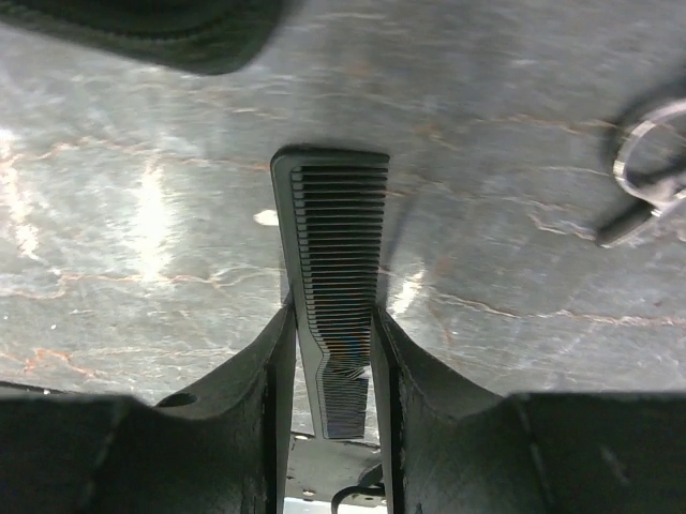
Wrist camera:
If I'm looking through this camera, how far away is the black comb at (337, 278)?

That's 5.2 inches.

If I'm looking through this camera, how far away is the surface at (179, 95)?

That's 3.6 inches.

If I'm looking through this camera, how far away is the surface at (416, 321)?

That's 6.0 inches.

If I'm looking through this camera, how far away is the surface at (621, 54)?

That's 3.2 inches.

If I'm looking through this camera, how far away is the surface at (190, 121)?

That's 3.8 inches.

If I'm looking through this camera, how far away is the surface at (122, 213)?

That's 4.7 inches.

